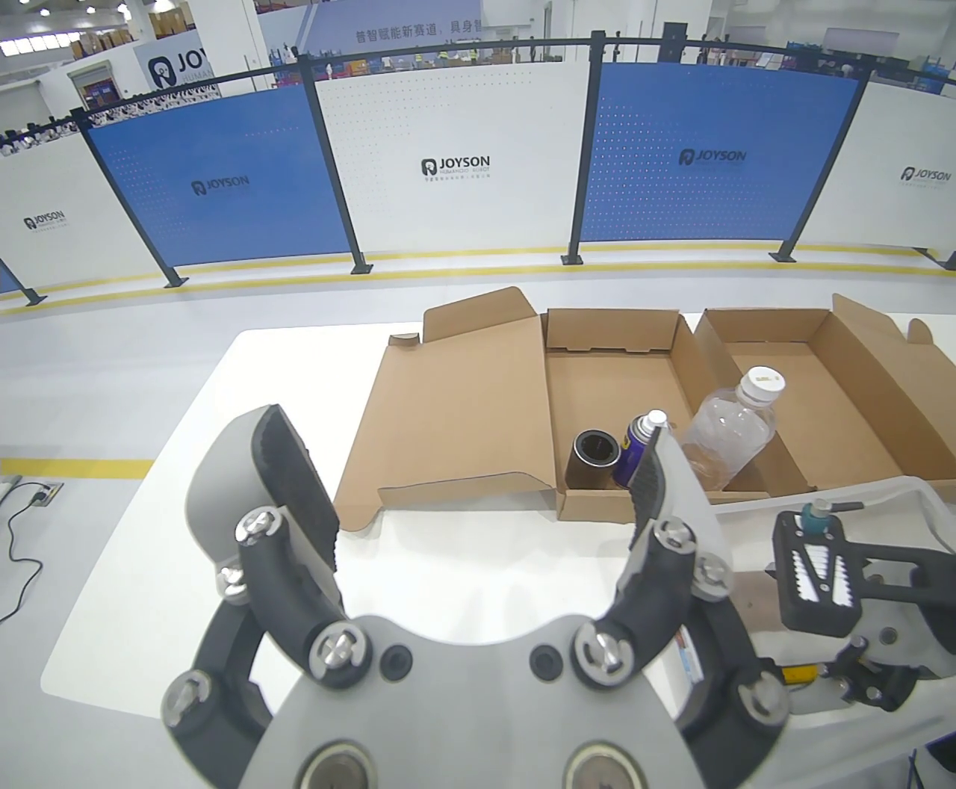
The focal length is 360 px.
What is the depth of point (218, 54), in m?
2.345
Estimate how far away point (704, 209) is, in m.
2.213
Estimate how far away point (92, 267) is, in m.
2.613
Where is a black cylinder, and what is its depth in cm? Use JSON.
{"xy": [595, 450], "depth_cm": 40.8}
